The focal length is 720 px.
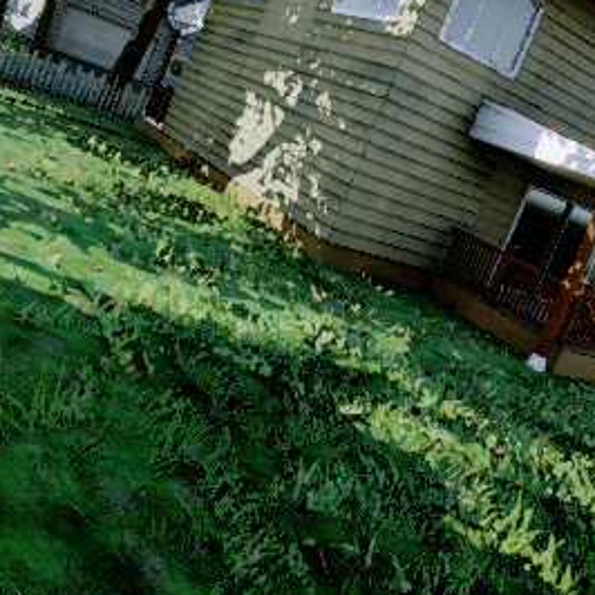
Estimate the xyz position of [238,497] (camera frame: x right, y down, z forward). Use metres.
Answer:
(-0.32, 1.05, 4.23)

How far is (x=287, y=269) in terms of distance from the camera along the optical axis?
9919 mm

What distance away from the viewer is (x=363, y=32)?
1173 cm

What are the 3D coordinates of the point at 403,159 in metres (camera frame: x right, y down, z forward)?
(1.78, -2.35, 11.72)

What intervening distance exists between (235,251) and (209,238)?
47 cm

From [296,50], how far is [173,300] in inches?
313

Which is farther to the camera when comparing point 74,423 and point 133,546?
point 74,423

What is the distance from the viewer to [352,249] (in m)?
12.0

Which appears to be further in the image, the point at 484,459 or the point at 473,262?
the point at 473,262

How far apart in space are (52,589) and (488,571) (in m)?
2.58

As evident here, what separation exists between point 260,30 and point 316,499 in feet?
39.8

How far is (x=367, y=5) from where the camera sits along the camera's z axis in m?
11.8

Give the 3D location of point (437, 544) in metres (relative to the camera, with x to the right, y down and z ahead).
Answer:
(0.89, 1.50, 4.92)

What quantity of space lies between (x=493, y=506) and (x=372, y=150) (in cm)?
700

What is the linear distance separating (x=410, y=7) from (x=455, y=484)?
8.05 metres

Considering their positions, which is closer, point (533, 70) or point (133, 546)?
point (133, 546)

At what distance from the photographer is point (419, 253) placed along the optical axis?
12801 mm

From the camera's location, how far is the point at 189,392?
5.48 meters

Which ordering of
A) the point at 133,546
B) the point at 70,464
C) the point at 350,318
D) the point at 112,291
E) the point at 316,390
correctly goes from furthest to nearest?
1. the point at 350,318
2. the point at 112,291
3. the point at 316,390
4. the point at 70,464
5. the point at 133,546

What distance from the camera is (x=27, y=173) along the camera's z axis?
31.5 ft

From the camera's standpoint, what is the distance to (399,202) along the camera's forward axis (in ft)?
39.6

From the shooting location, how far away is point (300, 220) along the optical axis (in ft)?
40.3

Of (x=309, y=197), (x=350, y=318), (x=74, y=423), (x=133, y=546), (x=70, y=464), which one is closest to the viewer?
(x=133, y=546)
